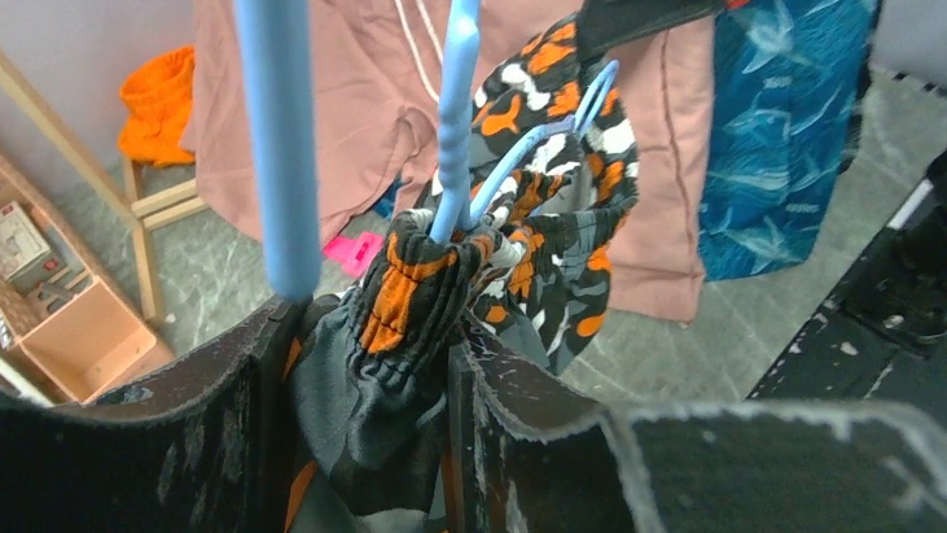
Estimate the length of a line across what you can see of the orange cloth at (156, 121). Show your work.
True size ≈ 13.4 cm
Endpoints: (156, 59), (156, 165)
Size in pixels = 165 - 59 = 106 px
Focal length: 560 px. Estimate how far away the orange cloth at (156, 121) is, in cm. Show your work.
Depth = focal length * true size / size in pixels = 560 * 13.4 / 106 = 70.8 cm
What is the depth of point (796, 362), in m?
0.470
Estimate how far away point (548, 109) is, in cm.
29.3
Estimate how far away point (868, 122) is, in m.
0.606
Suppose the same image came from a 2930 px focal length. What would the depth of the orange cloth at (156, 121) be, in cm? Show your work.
Depth = focal length * true size / size in pixels = 2930 * 13.4 / 106 = 370.4 cm
